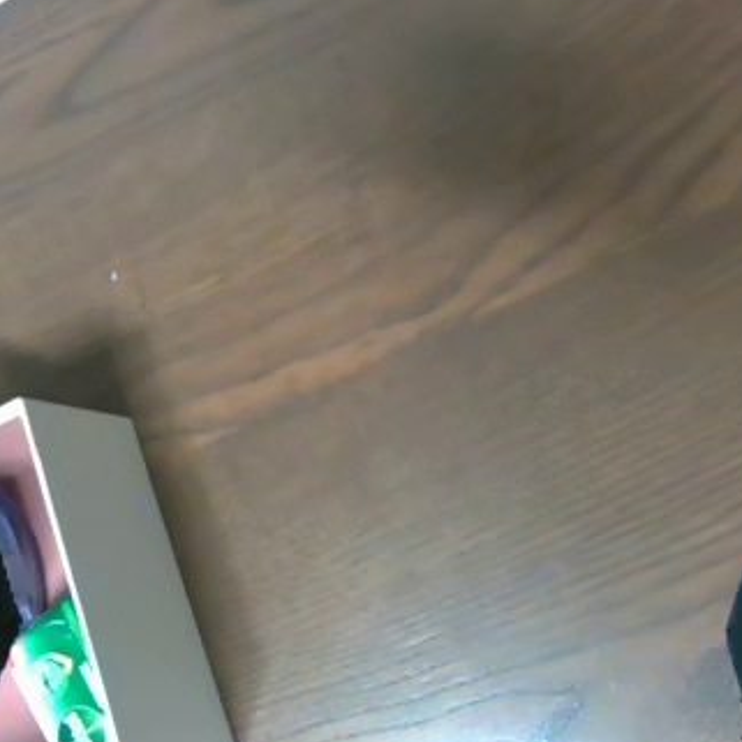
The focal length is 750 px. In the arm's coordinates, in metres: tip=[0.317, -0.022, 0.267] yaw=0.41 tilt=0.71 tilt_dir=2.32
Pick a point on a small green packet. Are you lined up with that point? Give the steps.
Small green packet: at (56, 676)
Where the gripper would land if it went straight down: (523, 547)
Error right in the image ≈ -0.224 m
Error up in the image ≈ -0.065 m
Image right, in the arm's axes = (cos(yaw), sin(yaw)) = (cos(0.41), sin(0.41)) = (0.917, 0.399)
Image up, in the arm's axes = (-sin(yaw), cos(yaw)) = (-0.399, 0.917)
Move = error right × image right + error up × image up = -0.224 × (0.917, 0.399) + (-0.065) × (-0.399, 0.917) = (-0.179, -0.149) m
New position = tip + move = (0.317, -0.022) + (-0.179, -0.149) = (0.138, -0.171) m
Distance to move = √((-0.179)² + (-0.149)²) = 0.233 m
Lined up (within 0.02 m)? 0.233 ≥ 0.02, so no
